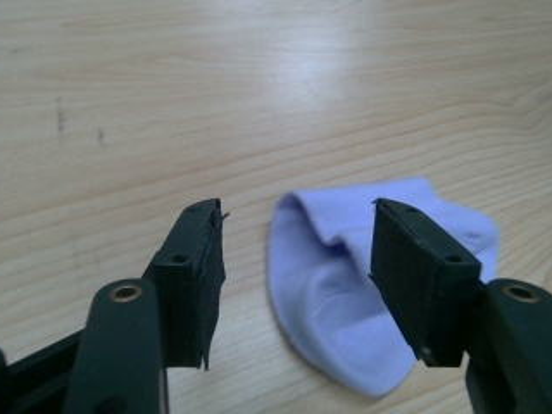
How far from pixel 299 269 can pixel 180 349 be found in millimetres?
102

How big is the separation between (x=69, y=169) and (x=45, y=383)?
15.5cm

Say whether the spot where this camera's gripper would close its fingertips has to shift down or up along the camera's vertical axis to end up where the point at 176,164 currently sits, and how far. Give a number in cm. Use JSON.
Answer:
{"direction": "up", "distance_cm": 3.1}

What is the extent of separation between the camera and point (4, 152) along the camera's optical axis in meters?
0.192

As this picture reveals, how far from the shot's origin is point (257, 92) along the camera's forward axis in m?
0.250

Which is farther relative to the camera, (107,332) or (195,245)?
(195,245)

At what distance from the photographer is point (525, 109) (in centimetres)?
28.6

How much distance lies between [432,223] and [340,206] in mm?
93

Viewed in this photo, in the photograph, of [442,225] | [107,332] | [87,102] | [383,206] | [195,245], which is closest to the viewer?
[107,332]

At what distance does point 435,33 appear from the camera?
1.085ft

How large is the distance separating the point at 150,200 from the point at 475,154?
0.204m

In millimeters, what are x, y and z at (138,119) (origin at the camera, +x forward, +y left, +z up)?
(219, 82, 52)

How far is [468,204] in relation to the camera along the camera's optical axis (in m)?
0.223

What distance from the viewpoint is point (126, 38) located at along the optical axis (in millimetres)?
262

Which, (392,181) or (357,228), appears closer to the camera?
(357,228)

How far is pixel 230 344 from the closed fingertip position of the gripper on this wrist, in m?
0.070

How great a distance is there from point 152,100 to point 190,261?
0.604 ft

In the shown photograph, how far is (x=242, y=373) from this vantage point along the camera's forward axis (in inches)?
5.93

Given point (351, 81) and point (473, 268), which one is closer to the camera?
point (473, 268)

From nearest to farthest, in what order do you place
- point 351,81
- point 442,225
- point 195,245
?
point 195,245 → point 442,225 → point 351,81

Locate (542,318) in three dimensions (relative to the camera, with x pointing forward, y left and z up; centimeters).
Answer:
(6.3, -4.3, -1.8)

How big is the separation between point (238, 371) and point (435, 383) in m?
0.084

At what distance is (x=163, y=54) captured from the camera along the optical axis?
25.8 centimetres

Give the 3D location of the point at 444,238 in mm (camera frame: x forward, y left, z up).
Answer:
(82, -36, -7)

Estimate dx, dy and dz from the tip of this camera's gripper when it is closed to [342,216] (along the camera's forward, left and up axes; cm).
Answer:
(6.6, -2.7, 0.3)

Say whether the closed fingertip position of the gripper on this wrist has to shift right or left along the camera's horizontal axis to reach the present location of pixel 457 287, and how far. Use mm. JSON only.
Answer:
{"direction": "right", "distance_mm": 31}

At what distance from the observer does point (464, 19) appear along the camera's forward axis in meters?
0.354
